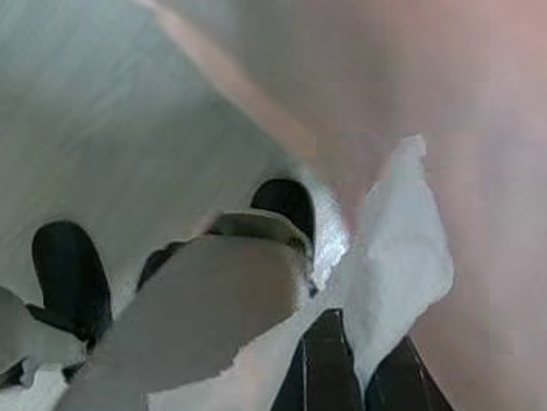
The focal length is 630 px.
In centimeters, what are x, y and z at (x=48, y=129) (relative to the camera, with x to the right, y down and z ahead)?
(-22.4, -7.5, 64.1)

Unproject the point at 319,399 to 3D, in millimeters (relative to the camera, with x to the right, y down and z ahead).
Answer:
(6, 24, 76)

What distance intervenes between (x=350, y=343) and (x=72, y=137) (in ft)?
1.97

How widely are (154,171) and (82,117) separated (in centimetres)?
8.8

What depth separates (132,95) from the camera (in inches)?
24.79

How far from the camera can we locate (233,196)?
0.63m

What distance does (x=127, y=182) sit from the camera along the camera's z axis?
64.1 centimetres

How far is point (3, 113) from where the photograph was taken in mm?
643

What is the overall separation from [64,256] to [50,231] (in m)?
0.03

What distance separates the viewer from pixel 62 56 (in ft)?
2.07

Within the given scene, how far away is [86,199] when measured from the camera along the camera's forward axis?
25.50 inches

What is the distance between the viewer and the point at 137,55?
62.4 cm

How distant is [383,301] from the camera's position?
0.287 ft

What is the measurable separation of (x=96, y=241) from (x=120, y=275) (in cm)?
4.2

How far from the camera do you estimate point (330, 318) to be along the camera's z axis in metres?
0.09

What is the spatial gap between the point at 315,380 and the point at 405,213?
0.03 metres

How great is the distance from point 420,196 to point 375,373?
1.12 inches

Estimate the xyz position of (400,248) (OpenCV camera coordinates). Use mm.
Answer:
(18, 6, 90)
